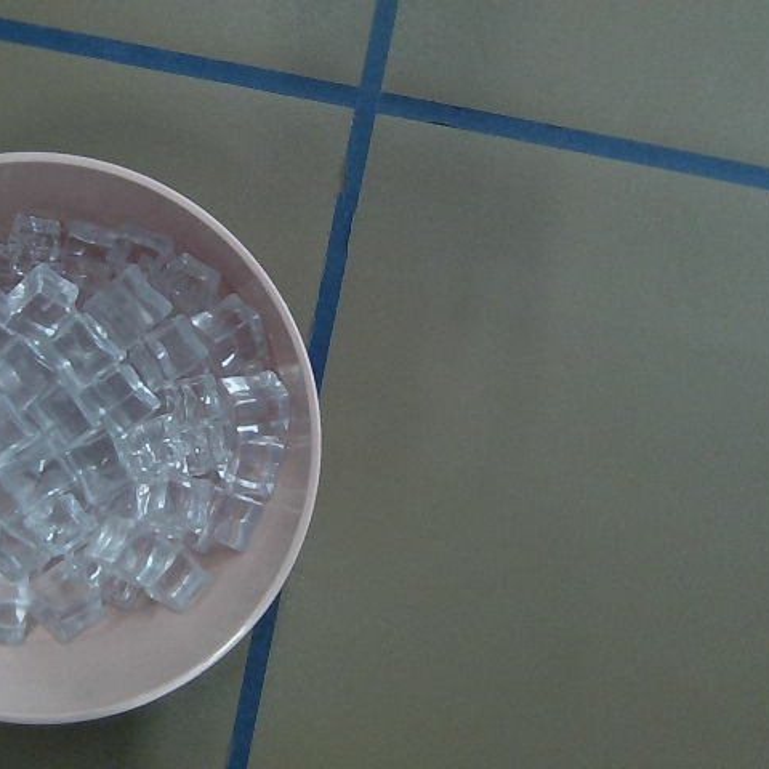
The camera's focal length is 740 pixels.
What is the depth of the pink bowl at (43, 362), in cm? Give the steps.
Actual size ≈ 20.1 cm
Endpoints: (43, 152), (43, 721)
Apparent size = 721 - 152 = 569 px
Depth = focal length · actual size / apparent size = 740 · 20.1 / 569 = 26.1 cm
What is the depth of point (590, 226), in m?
0.351
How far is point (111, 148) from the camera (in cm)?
34.9
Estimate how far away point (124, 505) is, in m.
0.302
